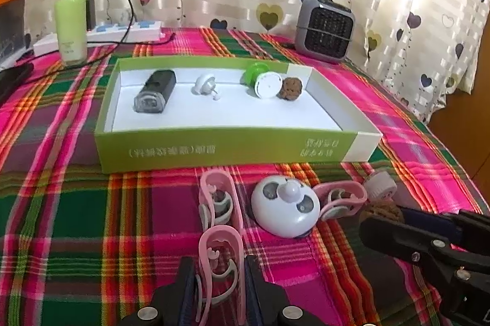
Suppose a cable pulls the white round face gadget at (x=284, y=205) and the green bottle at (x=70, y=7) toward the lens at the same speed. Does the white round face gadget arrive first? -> Yes
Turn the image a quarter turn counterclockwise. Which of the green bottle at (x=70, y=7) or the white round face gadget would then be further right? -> The white round face gadget
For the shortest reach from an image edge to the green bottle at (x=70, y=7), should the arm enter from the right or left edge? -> Left
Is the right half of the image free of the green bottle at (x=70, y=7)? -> Yes
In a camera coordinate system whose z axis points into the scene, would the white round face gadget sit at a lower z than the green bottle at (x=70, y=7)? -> Yes
